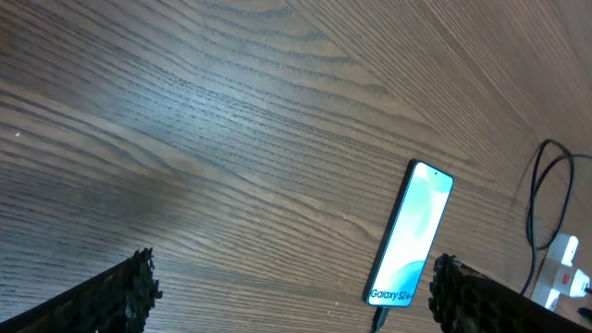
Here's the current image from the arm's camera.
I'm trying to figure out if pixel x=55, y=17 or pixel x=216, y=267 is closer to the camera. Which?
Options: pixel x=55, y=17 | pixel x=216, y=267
pixel x=55, y=17
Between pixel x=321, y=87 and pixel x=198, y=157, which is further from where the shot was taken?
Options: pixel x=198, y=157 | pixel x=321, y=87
pixel x=321, y=87
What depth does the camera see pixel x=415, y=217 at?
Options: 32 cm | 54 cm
32 cm
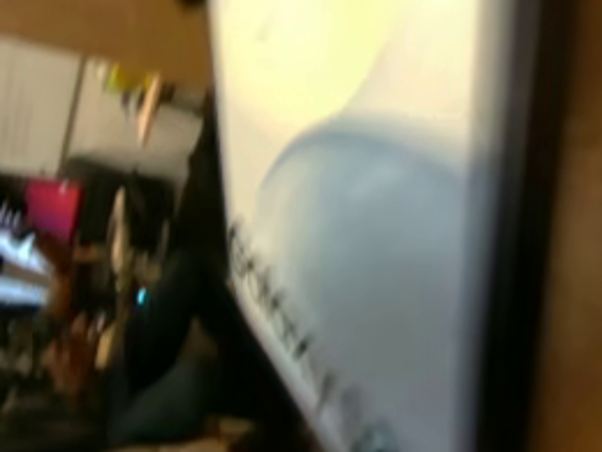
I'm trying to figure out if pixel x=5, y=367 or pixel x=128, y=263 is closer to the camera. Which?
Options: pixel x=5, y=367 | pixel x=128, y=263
pixel x=5, y=367
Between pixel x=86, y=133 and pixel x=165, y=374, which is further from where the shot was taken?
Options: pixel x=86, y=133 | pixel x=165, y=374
pixel x=86, y=133
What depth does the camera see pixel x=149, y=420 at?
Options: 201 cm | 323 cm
201 cm
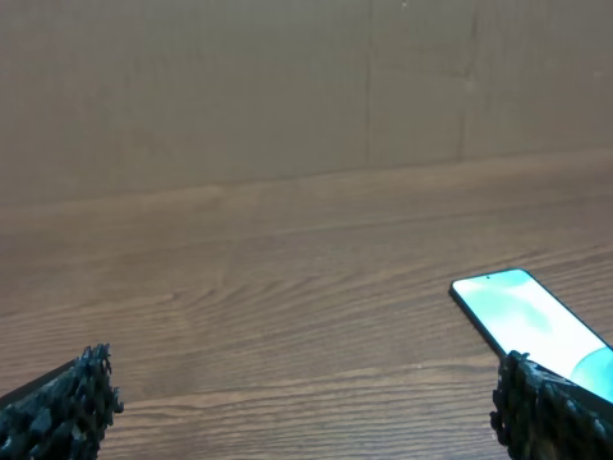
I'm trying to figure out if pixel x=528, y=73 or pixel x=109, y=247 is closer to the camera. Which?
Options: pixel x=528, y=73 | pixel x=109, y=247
pixel x=109, y=247
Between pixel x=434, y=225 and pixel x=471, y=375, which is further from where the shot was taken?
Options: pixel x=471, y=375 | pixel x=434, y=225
pixel x=434, y=225
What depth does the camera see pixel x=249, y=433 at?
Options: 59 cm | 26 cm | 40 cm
26 cm
